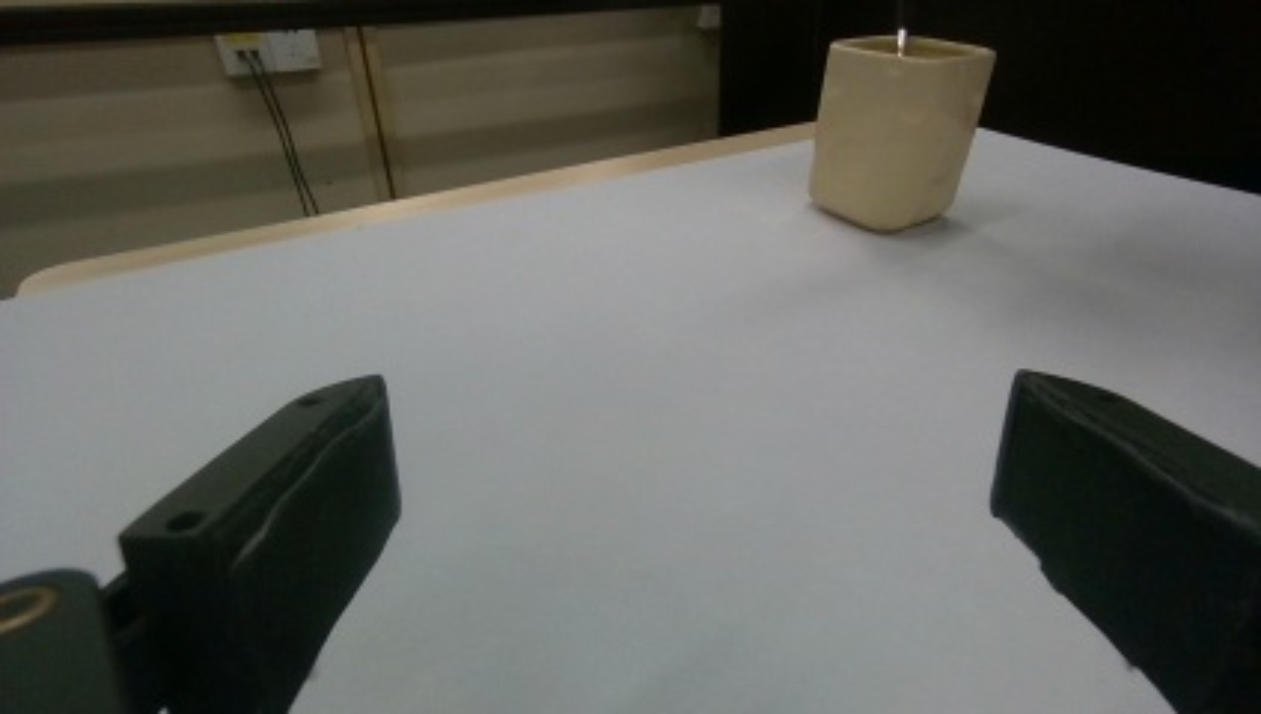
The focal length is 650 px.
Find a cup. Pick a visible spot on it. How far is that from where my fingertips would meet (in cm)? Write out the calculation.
Where the fingertips would meet: pixel (686, 400), depth ≈ 11.4 cm
Cup: pixel (899, 102), depth ≈ 38.1 cm
Forward = object depth - fingertip depth = 38.1 - 11.4 = 26.7 cm
Right of the fingertips ≈ 15.0 cm
Down from the fingertips ≈ -15.9 cm
Straight-line distance = sqrt(forward^2 + right^2 + down^2) = sqrt(26.7^2 + 15.0^2 + (-15.9)^2) = 34.5 cm
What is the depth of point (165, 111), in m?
1.187
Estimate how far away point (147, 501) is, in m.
0.232
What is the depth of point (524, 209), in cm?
45.9
